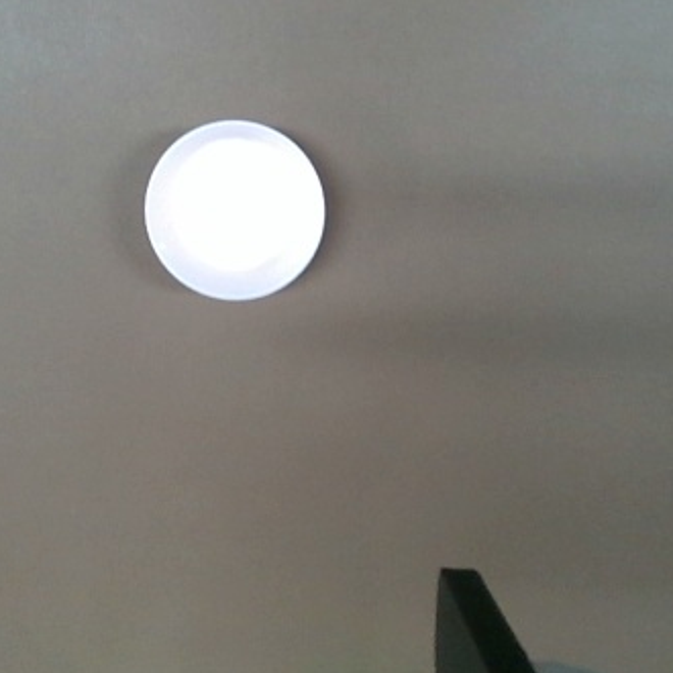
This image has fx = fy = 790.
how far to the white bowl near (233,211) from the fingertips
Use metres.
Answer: 0.423
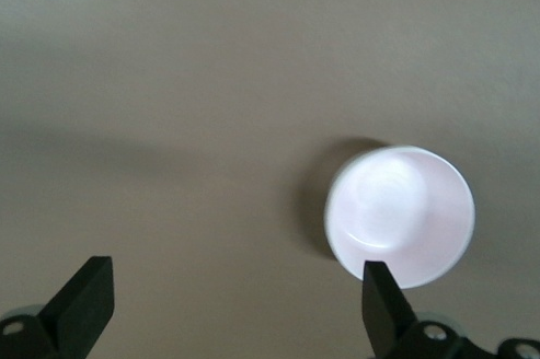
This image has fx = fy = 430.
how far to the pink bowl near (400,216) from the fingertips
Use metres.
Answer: 0.252
